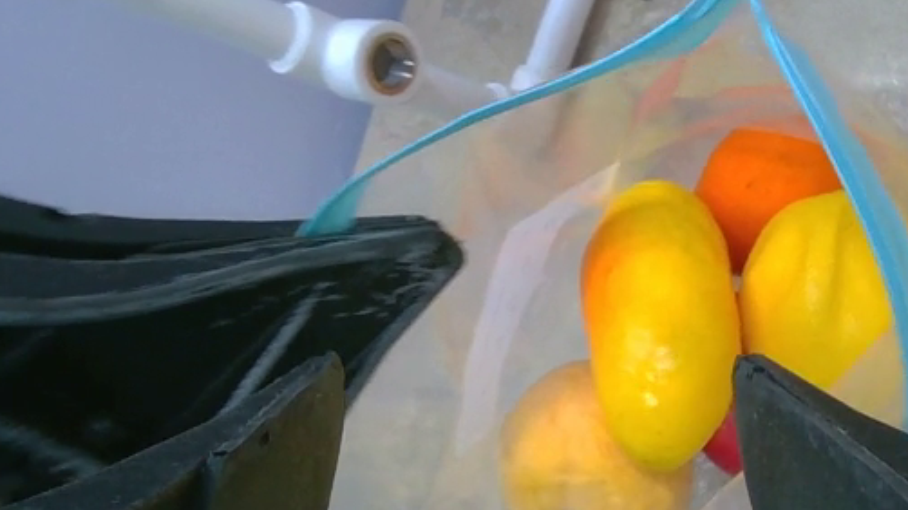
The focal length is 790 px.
the round yellow fruit at (579, 492) fingertip range (cm):
14.5
